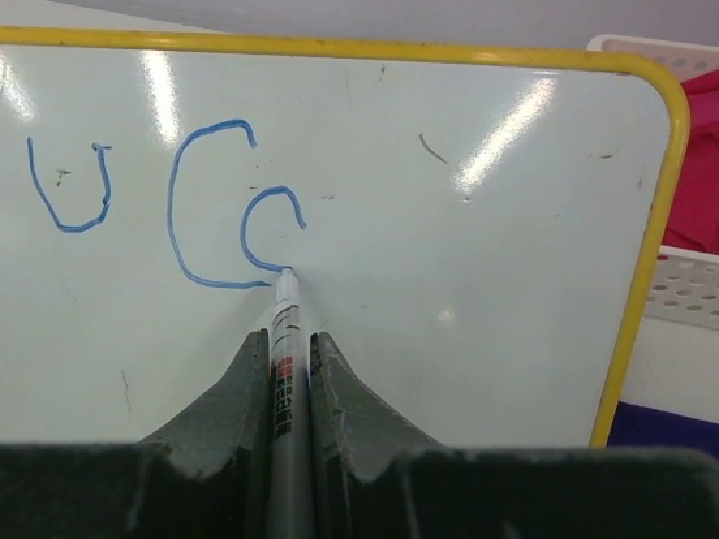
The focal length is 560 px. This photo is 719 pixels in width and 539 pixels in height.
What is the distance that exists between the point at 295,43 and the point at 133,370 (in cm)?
14.9

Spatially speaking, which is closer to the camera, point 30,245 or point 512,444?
point 30,245

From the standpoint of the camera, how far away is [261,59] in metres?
0.189

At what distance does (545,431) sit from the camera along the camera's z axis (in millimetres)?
237

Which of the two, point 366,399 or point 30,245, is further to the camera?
point 30,245

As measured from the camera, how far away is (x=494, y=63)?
0.189 metres

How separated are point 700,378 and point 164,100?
37.7 centimetres

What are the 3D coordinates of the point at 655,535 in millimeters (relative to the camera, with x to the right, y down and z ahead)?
(16, 15, 32)

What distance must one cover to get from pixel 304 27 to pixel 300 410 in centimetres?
54.1

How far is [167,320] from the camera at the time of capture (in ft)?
0.741

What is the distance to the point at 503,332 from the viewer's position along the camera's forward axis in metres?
0.222

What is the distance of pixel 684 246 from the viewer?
15.40 inches

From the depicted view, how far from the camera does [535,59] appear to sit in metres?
0.188

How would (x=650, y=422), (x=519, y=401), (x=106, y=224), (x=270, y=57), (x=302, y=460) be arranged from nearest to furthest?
(x=302, y=460) < (x=270, y=57) < (x=106, y=224) < (x=519, y=401) < (x=650, y=422)

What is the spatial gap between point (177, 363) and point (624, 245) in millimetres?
178

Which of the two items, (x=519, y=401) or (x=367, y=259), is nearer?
(x=367, y=259)

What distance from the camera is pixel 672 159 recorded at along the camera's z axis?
19.5 centimetres

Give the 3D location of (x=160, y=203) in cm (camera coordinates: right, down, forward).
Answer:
(-7.5, -2.5, 20.7)

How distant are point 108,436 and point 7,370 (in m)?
0.054

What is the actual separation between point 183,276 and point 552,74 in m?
0.151

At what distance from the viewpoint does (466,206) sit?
203 millimetres

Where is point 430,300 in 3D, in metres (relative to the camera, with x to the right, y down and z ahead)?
(0.026, 0.012, 0.218)

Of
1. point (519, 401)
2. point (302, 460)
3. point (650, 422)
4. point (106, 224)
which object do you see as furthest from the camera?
point (650, 422)
